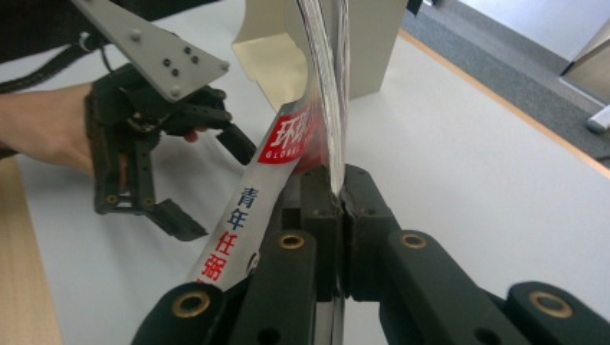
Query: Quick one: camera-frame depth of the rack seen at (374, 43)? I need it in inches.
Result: 13.3
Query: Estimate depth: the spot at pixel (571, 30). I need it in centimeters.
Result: 140.1
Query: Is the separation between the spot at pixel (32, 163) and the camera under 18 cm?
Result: no
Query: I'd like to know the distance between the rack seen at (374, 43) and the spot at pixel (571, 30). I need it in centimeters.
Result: 162.9
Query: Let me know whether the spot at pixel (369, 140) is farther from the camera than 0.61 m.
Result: no
